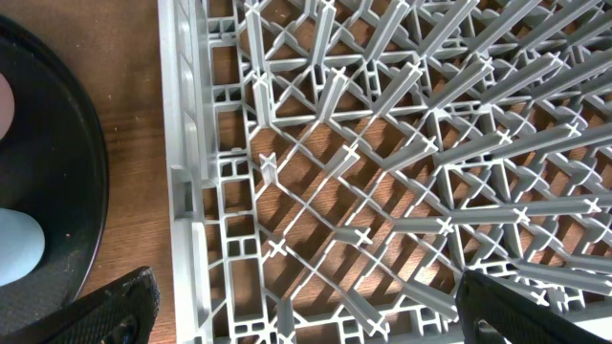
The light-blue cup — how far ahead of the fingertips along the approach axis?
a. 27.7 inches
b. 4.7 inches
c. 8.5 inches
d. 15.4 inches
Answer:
b
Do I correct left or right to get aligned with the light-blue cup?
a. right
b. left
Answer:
b
